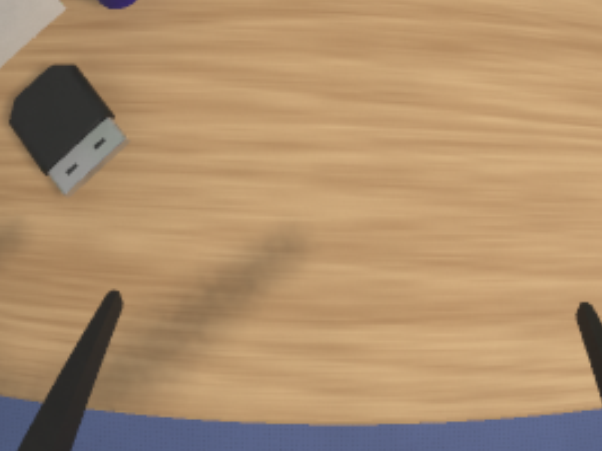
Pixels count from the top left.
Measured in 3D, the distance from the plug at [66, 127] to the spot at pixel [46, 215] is 0.036 m.
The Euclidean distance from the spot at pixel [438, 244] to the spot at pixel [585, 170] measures 0.070 m.
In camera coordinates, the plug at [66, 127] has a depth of 0.196 m.
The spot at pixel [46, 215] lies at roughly 0.206 m from the camera.
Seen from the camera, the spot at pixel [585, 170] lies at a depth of 0.209 m.
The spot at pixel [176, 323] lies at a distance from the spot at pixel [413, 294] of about 0.087 m.
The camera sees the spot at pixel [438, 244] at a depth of 0.207 m.
